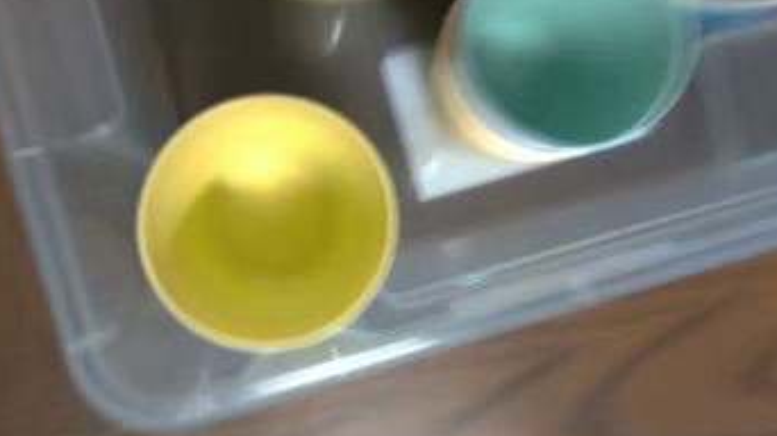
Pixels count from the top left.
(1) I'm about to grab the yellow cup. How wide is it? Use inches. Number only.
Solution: 2.9
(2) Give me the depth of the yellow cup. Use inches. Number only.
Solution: 9.8
